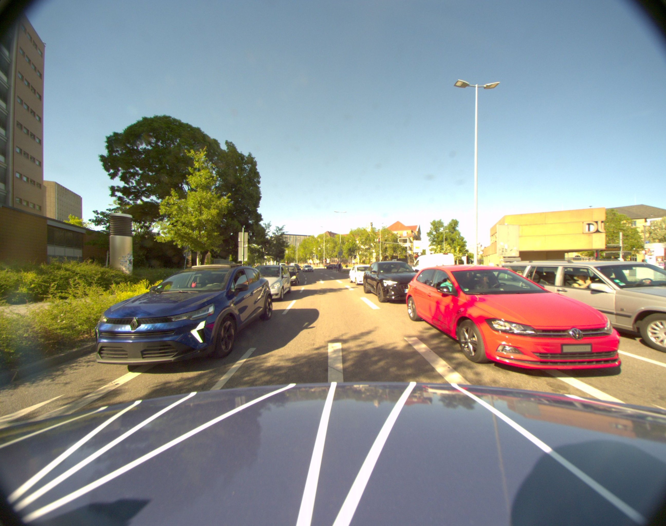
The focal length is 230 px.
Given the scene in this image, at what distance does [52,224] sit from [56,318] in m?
21.5

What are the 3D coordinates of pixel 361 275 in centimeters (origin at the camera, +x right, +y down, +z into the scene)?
(185, 67, 1619)

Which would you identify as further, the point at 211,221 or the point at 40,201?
the point at 40,201

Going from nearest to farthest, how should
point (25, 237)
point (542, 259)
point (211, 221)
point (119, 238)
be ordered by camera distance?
1. point (211, 221)
2. point (119, 238)
3. point (25, 237)
4. point (542, 259)

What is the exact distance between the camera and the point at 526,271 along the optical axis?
243 inches

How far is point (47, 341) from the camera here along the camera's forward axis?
4156 mm

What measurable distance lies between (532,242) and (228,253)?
40831mm

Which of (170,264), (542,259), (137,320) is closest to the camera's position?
(137,320)

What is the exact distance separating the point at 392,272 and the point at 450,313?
22.1 feet

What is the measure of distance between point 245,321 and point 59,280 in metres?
10.8

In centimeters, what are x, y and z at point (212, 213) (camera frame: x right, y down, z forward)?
(-473, -203, 911)

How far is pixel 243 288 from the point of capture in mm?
6543

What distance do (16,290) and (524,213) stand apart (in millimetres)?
41956

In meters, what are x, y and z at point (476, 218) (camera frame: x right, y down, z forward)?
(8.48, -2.81, 13.93)

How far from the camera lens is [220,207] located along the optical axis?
966cm

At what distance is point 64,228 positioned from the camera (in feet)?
64.6

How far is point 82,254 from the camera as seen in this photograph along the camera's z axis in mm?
22883

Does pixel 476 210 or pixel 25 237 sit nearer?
pixel 476 210

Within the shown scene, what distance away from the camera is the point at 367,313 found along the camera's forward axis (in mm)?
7844

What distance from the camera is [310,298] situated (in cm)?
1134

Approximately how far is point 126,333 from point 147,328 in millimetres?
237

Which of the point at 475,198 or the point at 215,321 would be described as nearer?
the point at 215,321

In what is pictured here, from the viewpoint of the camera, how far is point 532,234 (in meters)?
29.1
